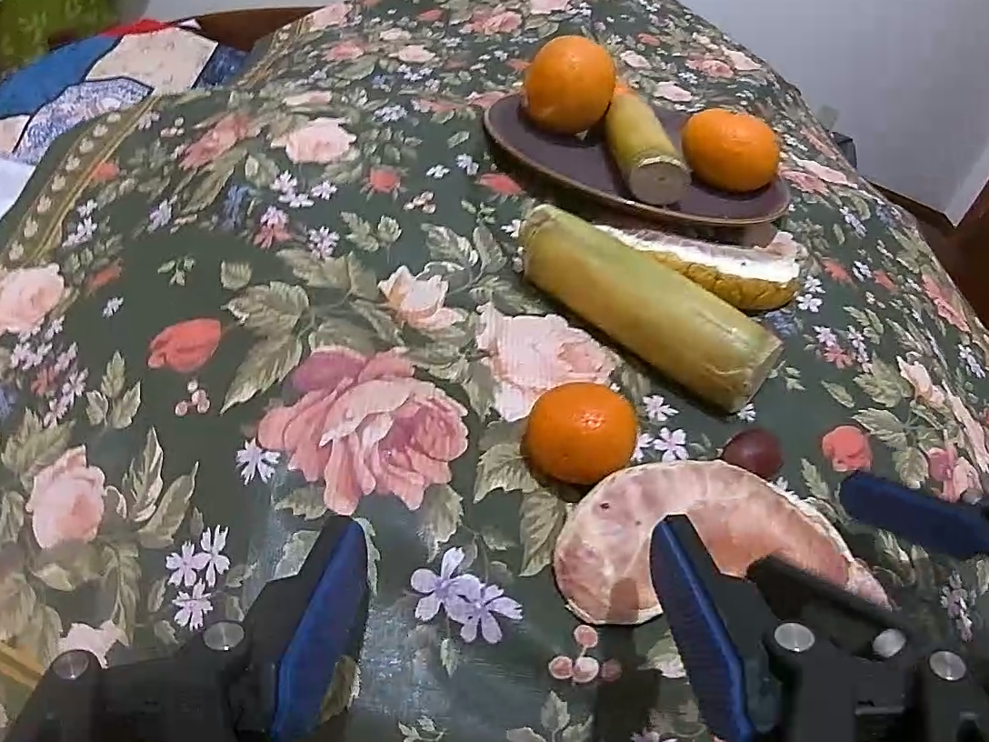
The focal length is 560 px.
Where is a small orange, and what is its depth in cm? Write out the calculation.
Pixel: (582, 431)
Opposite edges: (527, 419), (635, 446)
Size in pixels = √((635 - 527)² + (446 - 419)²) = 111 px
Real size ≈ 3.3 cm
Distance = focal length · real size / size in pixels = 560 · 3.3 / 111 = 16.6 cm
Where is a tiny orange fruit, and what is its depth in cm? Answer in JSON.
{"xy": [572, 74], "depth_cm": 29.2}
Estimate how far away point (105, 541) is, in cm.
12.7
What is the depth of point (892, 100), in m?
1.404
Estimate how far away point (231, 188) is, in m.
0.221
